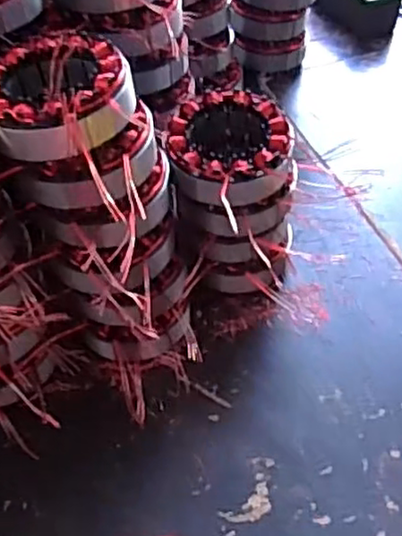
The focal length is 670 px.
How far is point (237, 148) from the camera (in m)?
0.446
